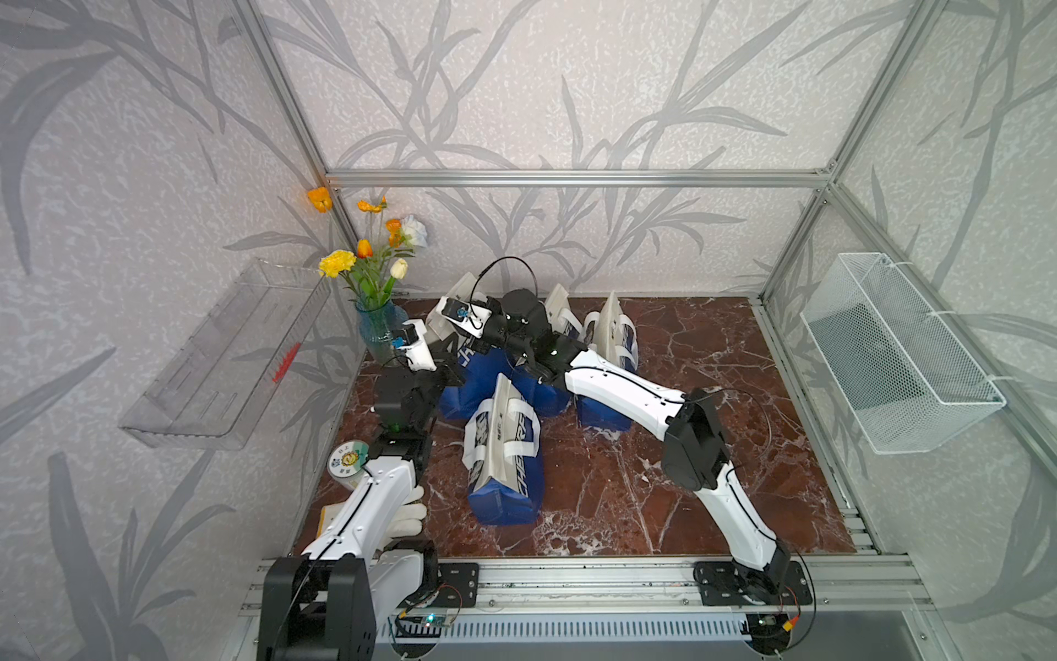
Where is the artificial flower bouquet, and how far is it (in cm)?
(370, 274), 95.0 cm
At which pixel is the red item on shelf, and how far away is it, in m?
(292, 353), 0.701 m
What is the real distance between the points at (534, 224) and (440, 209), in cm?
24.6
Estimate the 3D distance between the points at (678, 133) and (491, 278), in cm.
63.4
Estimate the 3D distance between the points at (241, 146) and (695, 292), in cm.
116.2
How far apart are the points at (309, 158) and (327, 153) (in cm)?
4.3
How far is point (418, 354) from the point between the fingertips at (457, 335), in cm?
11.6
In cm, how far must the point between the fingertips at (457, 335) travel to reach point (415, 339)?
11.8
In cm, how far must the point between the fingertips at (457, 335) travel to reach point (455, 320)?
13.1
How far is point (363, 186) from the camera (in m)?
0.99
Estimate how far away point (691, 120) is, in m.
0.89
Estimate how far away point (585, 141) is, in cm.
92.1
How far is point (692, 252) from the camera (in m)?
1.16
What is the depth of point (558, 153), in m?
0.94
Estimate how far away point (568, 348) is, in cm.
66.5
